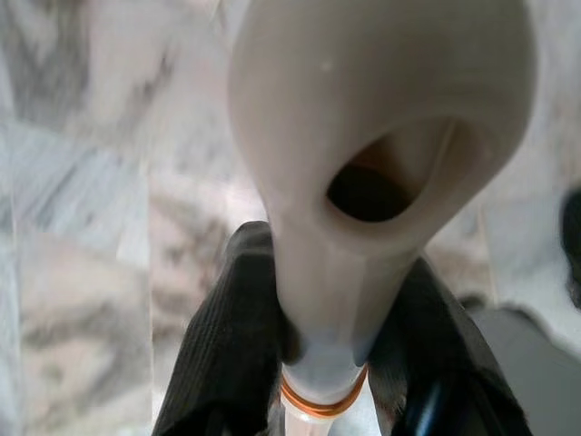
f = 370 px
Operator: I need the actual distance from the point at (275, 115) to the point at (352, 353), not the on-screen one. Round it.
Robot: approximately 5 cm
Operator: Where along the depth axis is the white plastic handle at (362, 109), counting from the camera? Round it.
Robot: approximately 5 cm
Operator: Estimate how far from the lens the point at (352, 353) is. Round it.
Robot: approximately 7 cm
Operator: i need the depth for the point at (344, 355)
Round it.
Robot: approximately 7 cm
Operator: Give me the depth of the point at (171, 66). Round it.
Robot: approximately 72 cm
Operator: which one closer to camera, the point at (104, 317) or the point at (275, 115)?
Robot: the point at (275, 115)
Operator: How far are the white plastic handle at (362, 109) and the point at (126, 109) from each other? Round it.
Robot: approximately 80 cm
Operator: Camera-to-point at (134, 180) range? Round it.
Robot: approximately 75 cm
